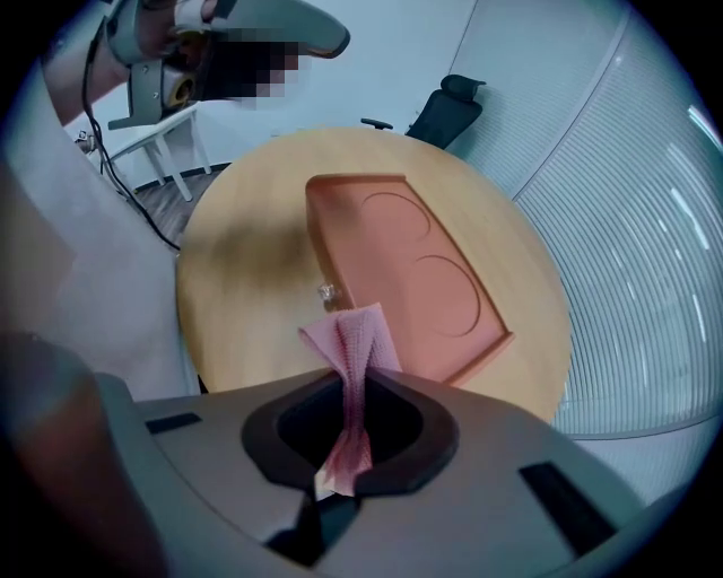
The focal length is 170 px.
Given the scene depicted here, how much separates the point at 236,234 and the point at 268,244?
0.193 ft

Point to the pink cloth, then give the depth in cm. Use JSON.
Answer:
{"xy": [356, 367], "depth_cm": 9.2}

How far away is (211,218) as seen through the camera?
0.725 ft

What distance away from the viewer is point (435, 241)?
181mm

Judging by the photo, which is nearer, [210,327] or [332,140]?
[210,327]

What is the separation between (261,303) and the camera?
18.3 cm

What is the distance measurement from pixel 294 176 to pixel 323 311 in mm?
287

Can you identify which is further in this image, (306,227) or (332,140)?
(332,140)

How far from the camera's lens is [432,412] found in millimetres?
54

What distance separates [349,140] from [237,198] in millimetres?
395

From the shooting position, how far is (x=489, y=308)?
15.3cm

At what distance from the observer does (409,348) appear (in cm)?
12.6

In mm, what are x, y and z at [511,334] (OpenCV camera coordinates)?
(151, 49, 135)

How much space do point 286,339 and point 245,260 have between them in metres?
0.12

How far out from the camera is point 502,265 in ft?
0.97

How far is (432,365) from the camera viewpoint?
0.402 ft

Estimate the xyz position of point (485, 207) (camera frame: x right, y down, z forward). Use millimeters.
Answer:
(360, -228, 403)

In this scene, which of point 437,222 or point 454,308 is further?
point 437,222
